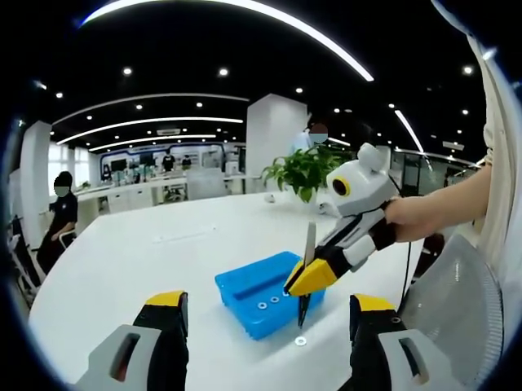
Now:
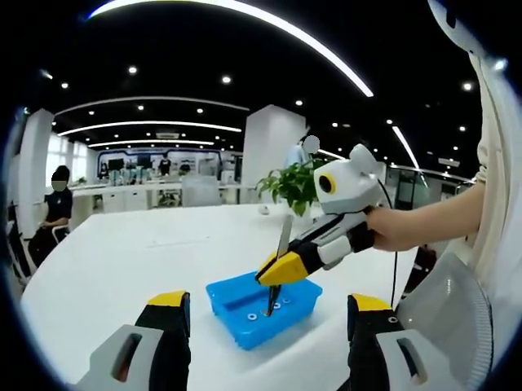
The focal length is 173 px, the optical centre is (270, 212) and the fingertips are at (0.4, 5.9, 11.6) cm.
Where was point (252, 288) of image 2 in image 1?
[262, 276]
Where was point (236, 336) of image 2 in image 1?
[247, 326]
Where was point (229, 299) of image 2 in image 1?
[239, 289]
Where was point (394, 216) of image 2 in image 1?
[408, 205]
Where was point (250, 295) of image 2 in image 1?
[260, 283]
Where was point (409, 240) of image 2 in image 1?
[423, 229]
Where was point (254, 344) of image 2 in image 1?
[265, 333]
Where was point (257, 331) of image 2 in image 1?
[267, 320]
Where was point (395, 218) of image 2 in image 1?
[410, 208]
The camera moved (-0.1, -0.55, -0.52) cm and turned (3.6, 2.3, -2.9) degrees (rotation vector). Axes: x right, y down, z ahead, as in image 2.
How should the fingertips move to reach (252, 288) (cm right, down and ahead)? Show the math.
In image 1: (262, 276)
Lens distortion: small
Corrected for the turn = (262, 276) rotated by (-3.6, -2.3, 2.9) degrees = (251, 288)
Parallax in x = 251 - 252 = -1 px, too small to triangulate
Depth ≈ 31.1 cm
Right of the camera ≈ -3.6 cm
Down from the camera ≈ 14.9 cm
From the fingertips = (right, down, depth) - fingertips = (-3.6, 14.9, 31.1) - (0.4, 5.9, 11.6) = (-4.0, 9.0, 19.5) cm
Is that point where the fingertips would close? no
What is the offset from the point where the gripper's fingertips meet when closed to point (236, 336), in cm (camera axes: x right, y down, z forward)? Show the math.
In image 1: (247, 326)
Lens distortion: too large to triangulate
Depth ≈ 18.2 cm
Right of the camera ≈ -4.5 cm
Down from the camera ≈ 16.4 cm
From the fingertips = (right, down, depth) - fingertips = (-4.5, 16.4, 18.2) - (0.4, 5.9, 11.6) = (-4.9, 10.5, 6.6) cm
Is that point where the fingertips would close? no
